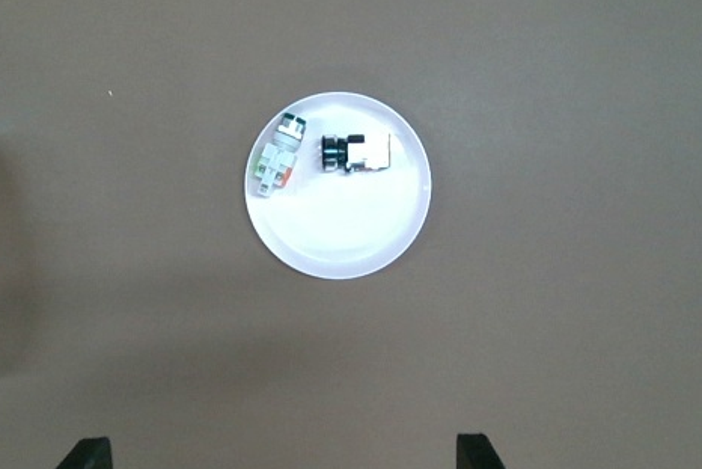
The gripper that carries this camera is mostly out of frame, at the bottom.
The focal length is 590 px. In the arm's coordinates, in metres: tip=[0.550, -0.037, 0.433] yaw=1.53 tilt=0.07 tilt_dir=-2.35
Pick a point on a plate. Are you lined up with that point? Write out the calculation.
Plate: pixel (338, 225)
Going straight down, the gripper lands at: (331, 264)
Gap right in the image ~ 0.007 m
Gap up in the image ~ 0.039 m
Image right, in the arm's axes = (cos(yaw), sin(yaw)) = (cos(1.53), sin(1.53)) = (0.041, 0.999)
Image up, in the arm's axes = (-sin(yaw), cos(yaw)) = (-0.999, 0.041)
Move = gap right * image right + gap up * image up = 0.007 * (0.041, 0.999) + 0.039 * (-0.999, 0.041) = (-0.039, 0.009) m
Goal = tip + move = (0.550, -0.037) + (-0.039, 0.009) = (0.511, -0.028) m
Distance to move = sqrt((-0.039)**2 + 0.009**2) = 0.040 m
Lined up (within 0.02 m)? 0.040 >= 0.02, so no
